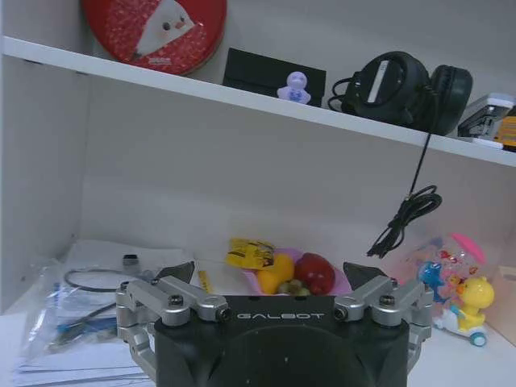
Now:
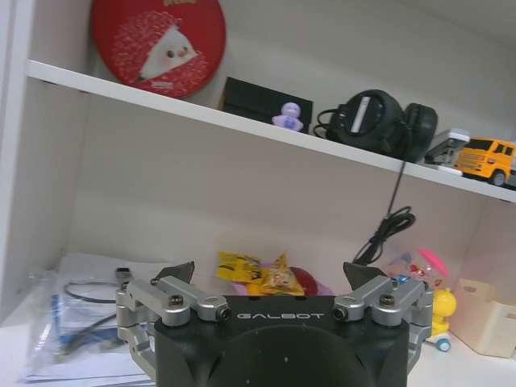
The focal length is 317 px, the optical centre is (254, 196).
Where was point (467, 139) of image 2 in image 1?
[510, 105]
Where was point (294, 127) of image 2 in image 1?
[300, 99]
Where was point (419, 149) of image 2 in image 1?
[449, 119]
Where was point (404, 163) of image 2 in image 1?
[429, 135]
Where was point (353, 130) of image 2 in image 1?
[369, 100]
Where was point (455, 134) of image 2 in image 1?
[494, 100]
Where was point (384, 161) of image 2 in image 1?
[407, 135]
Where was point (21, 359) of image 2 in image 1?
[19, 347]
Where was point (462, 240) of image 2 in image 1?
[503, 223]
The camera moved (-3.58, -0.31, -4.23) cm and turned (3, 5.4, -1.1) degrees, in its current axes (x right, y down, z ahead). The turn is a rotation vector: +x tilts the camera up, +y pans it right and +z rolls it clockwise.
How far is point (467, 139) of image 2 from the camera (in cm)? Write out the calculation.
In image 1: (510, 105)
Lens distortion: small
Corrected for the turn = (510, 105) rotated by (-3, -5.4, 1.1) degrees = (463, 132)
Shift in y = 132 - 139 = -7 px, too small to triangulate
Estimated depth ≈ 54.6 cm
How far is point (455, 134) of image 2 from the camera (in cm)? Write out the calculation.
In image 1: (494, 100)
Lens distortion: small
Corrected for the turn = (494, 100) rotated by (-3, -5.4, 1.1) degrees = (449, 127)
Shift in y = 127 - 134 = -7 px, too small to triangulate
Estimated depth ≈ 54.5 cm
